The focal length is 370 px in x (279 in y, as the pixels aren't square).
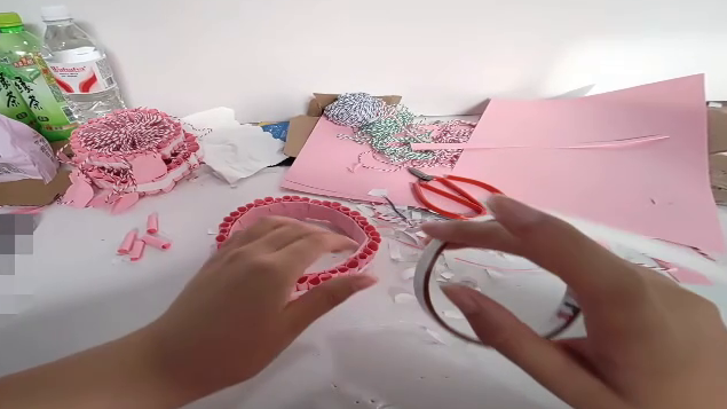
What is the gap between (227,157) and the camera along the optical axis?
43.2cm

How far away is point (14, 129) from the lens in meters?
0.284

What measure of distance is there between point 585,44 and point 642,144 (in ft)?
0.824

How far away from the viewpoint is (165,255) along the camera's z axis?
293mm

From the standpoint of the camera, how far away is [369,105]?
1.664 ft

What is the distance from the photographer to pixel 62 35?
31.5 centimetres

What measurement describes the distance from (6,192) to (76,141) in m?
0.115

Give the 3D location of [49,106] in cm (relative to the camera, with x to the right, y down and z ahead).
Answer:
(-40.8, -17.0, 38.2)

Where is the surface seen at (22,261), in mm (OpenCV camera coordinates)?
(-293, 70, 260)

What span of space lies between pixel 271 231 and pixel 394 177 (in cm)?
24.7

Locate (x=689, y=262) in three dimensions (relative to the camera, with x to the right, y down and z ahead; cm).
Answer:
(13.8, 3.2, 21.2)

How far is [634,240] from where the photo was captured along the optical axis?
0.206 m

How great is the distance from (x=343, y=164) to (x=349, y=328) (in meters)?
0.252

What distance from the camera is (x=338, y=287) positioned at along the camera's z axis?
0.192m

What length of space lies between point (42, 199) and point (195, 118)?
24.9cm

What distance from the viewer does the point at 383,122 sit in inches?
20.24

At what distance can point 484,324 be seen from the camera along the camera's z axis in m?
0.158

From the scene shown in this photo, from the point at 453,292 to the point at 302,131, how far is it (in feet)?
1.291
